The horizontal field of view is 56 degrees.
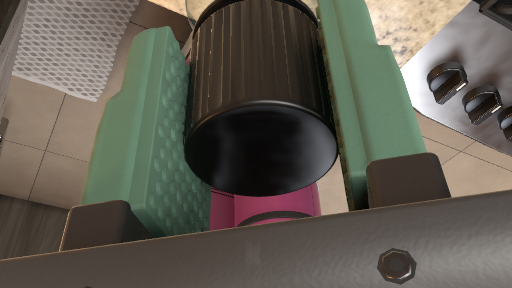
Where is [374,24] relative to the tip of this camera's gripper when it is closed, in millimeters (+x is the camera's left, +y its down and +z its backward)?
(-96, -77, -265)

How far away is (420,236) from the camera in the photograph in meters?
0.063

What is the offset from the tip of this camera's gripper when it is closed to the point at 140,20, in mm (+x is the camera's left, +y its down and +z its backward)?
(366, -370, -1402)

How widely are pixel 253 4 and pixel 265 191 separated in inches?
1.81

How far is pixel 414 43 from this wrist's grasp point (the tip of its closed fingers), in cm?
31.9

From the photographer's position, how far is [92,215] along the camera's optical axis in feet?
0.276

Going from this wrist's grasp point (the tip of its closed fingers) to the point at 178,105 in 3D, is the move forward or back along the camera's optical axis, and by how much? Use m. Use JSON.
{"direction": "back", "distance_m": 0.018}

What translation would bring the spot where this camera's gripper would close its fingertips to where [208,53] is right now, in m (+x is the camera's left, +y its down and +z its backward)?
(0.012, 0.000, 0.016)

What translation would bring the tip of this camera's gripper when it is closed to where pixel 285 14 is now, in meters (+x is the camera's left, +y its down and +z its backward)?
(-0.007, -0.011, 0.013)

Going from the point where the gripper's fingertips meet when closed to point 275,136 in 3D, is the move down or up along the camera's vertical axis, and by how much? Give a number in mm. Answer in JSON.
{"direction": "down", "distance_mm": 19}

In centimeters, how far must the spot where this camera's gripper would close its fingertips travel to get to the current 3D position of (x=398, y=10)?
29.2

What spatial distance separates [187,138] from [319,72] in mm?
34

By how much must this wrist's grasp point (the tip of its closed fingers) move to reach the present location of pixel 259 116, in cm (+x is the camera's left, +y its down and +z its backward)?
(0.0, 1.5, 3.0)

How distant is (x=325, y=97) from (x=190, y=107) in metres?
0.030

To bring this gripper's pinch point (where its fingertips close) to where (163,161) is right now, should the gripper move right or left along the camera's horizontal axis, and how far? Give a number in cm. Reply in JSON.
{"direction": "left", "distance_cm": 1.9}

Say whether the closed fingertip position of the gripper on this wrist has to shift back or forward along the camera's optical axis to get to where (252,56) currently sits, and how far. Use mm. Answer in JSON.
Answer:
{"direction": "back", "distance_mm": 24}

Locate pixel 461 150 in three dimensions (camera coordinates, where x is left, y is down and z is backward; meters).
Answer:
(-0.902, 0.029, -2.125)

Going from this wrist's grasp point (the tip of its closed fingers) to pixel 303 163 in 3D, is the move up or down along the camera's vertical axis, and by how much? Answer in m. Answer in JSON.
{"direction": "down", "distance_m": 0.025}

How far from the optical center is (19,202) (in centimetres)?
229.3

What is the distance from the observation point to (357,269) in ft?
0.205
